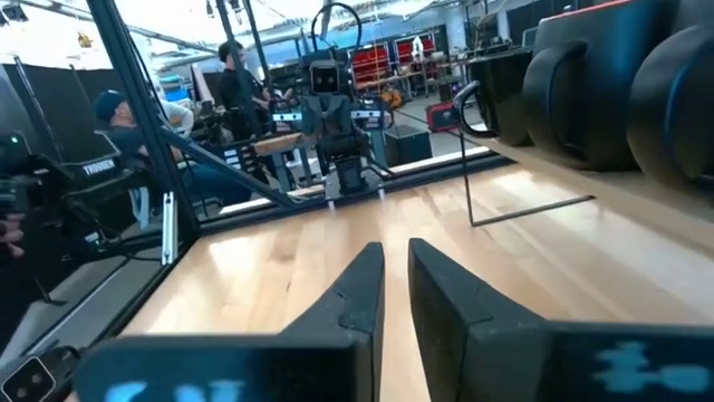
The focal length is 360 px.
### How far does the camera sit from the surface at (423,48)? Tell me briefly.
13.6 ft, roughly.

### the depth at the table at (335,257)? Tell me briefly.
Looks like 1.8 ft.

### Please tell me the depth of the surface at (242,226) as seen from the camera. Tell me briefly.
Close to 2.4 ft.

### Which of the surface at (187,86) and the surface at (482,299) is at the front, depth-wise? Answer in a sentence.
The surface at (482,299) is nearer the lens.

